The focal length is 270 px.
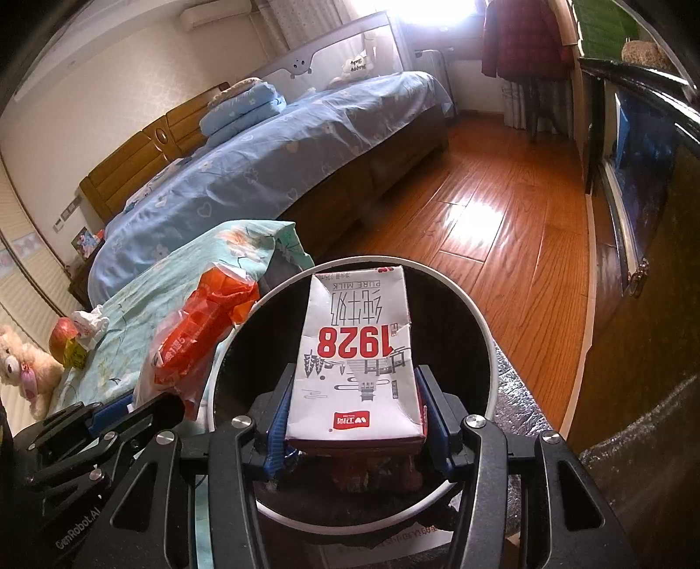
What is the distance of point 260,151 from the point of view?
1.861ft

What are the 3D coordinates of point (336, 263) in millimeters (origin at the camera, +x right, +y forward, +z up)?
(-15, 216, 30)

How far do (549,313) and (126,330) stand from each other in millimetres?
827

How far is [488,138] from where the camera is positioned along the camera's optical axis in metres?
1.287

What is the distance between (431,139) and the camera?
1.123m

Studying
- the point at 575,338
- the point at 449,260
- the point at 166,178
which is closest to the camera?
the point at 575,338

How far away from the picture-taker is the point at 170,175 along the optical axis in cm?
138.8

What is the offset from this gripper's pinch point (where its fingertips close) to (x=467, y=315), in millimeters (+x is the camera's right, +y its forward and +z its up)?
(67, 25, 28)

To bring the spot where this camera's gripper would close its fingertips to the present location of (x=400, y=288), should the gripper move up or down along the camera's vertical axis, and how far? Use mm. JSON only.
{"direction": "up", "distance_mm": 42}

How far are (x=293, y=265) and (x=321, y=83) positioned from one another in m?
1.783

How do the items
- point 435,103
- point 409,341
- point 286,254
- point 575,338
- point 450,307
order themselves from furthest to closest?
1. point 435,103
2. point 575,338
3. point 286,254
4. point 450,307
5. point 409,341

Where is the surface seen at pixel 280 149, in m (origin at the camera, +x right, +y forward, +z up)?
(-0.192, 0.590, 0.384)

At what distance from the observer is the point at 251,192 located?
22.53 inches

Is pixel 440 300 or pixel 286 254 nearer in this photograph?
pixel 440 300

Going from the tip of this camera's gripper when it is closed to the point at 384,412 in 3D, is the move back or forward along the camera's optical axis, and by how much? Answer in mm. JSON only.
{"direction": "back", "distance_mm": 49}

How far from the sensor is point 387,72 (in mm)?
1099

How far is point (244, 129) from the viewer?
3.992 ft

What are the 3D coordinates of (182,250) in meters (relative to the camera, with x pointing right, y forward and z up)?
(-0.237, 0.310, 0.070)

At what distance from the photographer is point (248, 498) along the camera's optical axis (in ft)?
0.153

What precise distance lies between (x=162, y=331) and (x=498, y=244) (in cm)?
85.5

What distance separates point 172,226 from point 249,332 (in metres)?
0.444

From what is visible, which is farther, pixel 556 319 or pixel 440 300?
pixel 556 319

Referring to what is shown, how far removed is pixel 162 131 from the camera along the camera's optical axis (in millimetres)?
1471

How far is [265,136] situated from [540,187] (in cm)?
105.6

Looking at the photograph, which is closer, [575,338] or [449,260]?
[575,338]

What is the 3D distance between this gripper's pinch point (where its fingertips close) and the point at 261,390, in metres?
0.111

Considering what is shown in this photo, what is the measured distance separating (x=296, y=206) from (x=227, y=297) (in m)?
0.637
